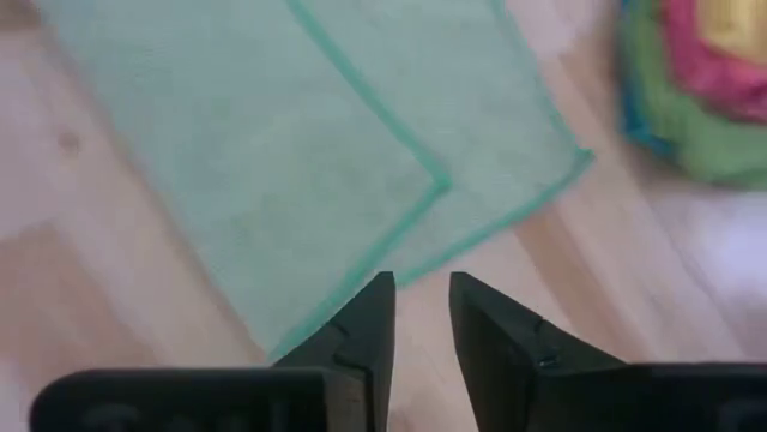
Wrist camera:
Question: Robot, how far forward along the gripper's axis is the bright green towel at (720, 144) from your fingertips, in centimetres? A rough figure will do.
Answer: 15 cm.

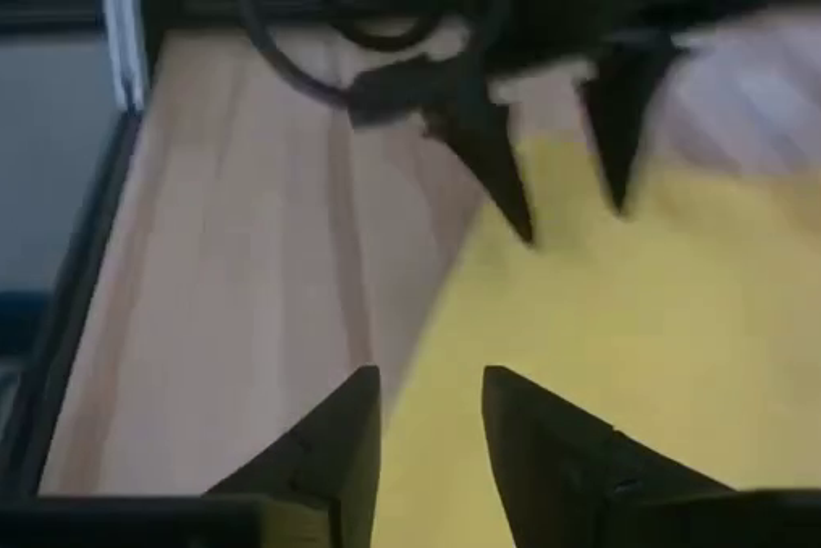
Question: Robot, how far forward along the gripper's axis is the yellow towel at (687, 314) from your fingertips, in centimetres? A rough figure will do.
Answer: 15 cm.

